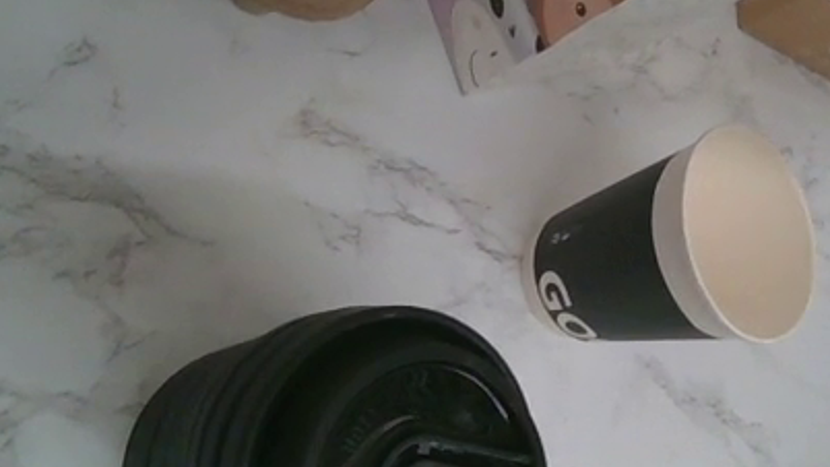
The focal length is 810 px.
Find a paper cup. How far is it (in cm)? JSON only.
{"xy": [698, 246], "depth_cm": 29.6}
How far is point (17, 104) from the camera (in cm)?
26.4
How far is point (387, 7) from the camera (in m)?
0.363
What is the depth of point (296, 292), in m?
0.313
